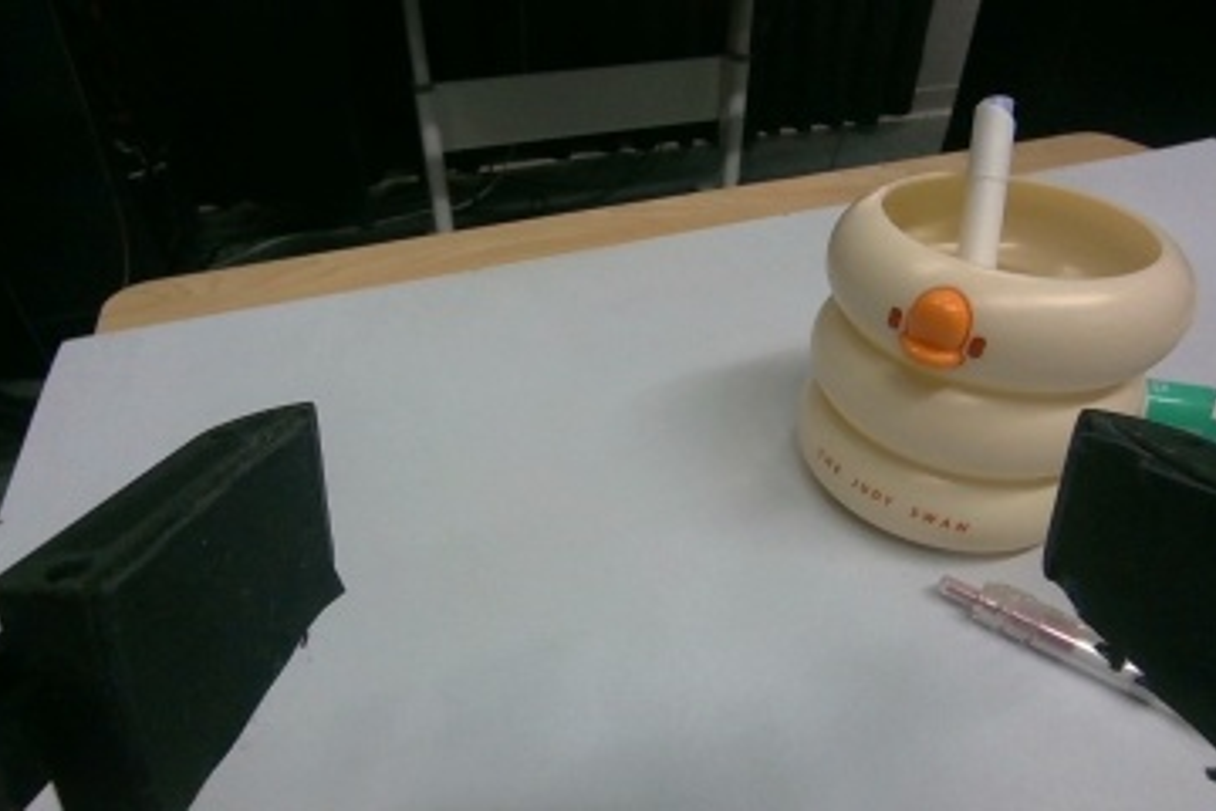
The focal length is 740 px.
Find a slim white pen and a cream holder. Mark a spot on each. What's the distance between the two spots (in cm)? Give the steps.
Slim white pen: at (994, 126), depth ≈ 23.4 cm
Cream holder: at (967, 353), depth ≈ 19.3 cm
Offset across the image ≈ 8.1 cm
Depth offset = 23.4 - 19.3 = 4.1 cm
Total distance = √(offset across the image² + depth offset²) = √(8.1² + 4.1²) = 9.1 cm
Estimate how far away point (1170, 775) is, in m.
0.186
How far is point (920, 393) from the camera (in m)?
0.210
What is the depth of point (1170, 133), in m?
1.018
